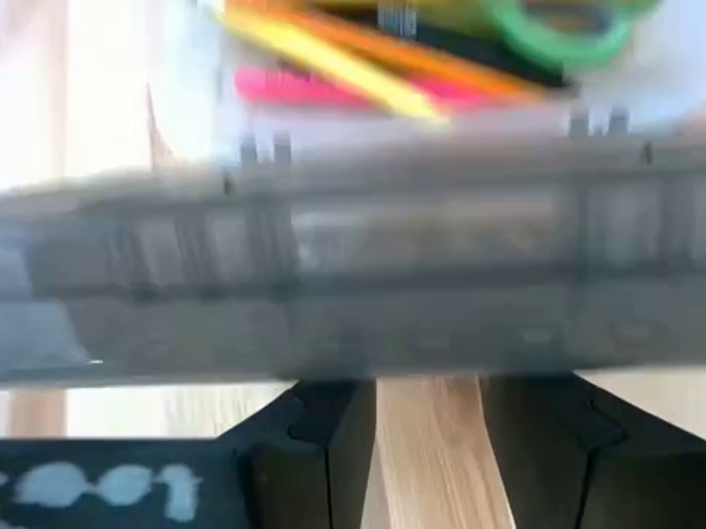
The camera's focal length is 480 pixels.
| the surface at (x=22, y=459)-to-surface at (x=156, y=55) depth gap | 21 cm |
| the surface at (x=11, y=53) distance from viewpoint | 27 cm |
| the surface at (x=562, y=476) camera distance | 6 cm |
